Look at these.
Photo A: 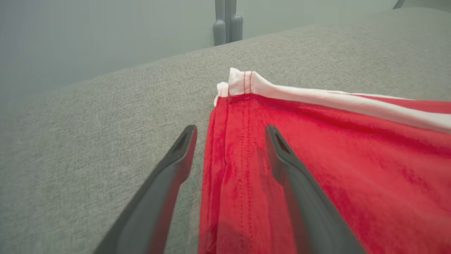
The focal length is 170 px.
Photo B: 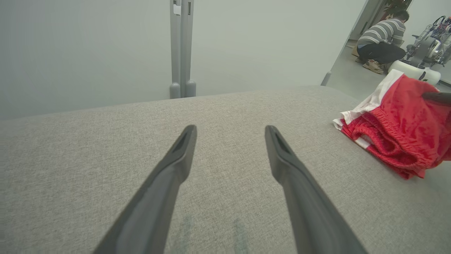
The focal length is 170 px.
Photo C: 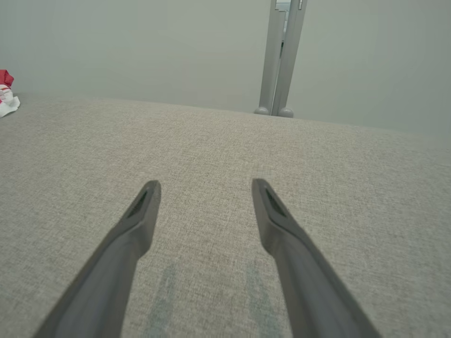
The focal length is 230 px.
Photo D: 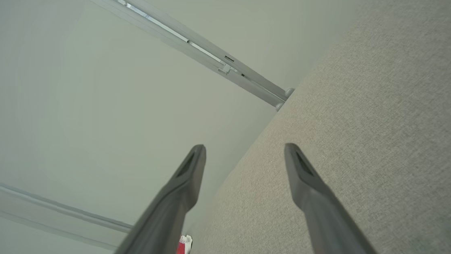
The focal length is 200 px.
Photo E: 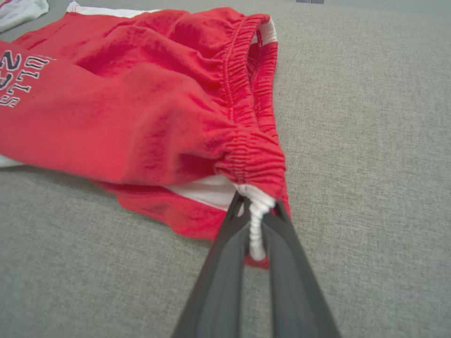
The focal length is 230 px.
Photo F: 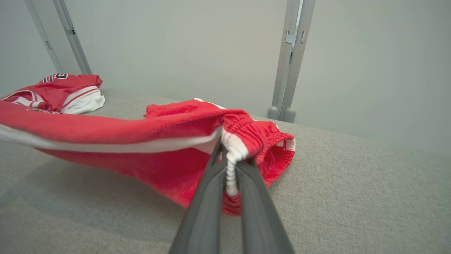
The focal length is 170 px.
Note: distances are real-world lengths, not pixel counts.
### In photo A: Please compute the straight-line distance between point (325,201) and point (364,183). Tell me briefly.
About 2.6 inches apart.

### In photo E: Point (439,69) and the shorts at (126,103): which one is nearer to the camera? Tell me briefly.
Should be the shorts at (126,103).

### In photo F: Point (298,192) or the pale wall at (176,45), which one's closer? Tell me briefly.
Point (298,192) is closer to the camera.

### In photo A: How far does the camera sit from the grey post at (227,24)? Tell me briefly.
20.1 inches.

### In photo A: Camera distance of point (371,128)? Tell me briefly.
Roughly 5.0 inches.

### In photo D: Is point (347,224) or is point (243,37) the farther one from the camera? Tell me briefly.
Point (243,37) lies farther out.

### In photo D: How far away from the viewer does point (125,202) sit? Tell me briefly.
38.5 inches from the camera.

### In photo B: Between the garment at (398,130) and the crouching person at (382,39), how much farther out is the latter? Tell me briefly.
The crouching person at (382,39) is farther by 68.7 inches.

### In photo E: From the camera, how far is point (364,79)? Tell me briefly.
That's 6.8 inches.

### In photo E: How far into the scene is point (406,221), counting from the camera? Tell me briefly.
4.5 inches or so.

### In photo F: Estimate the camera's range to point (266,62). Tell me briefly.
That's 22.5 inches.

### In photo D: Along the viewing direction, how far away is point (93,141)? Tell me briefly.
Somewhere near 32.4 inches.

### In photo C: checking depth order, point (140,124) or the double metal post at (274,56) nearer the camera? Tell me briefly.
The closer one is point (140,124).

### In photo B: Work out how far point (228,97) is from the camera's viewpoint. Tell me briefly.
Estimated at 14.0 inches.

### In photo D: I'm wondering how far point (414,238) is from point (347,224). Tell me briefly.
They're about 4.6 inches apart.

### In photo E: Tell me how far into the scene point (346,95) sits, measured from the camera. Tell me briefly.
6.5 inches from the camera.

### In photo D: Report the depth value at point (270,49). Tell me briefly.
I'd say 25.9 inches.

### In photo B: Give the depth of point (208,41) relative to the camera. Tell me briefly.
23.2 inches from the camera.

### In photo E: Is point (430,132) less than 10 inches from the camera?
Yep

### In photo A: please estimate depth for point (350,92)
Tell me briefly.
Depth: 6.2 inches.

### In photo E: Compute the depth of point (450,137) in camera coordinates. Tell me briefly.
Close to 5.4 inches.

